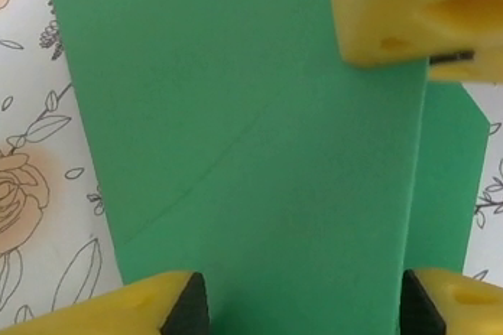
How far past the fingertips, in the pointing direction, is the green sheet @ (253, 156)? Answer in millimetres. 18
